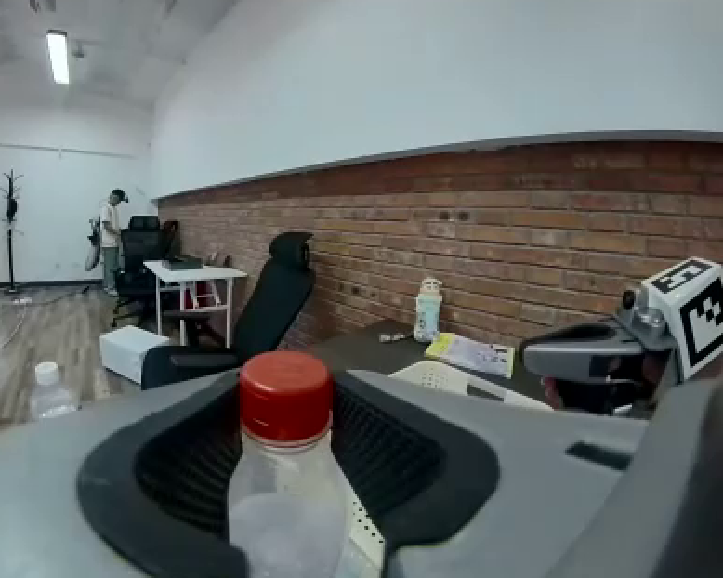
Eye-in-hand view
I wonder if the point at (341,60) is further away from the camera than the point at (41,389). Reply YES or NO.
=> YES
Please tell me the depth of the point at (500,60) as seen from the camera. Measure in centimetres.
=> 70.2
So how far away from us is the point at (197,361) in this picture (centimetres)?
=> 86.9
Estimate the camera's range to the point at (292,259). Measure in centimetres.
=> 126.5
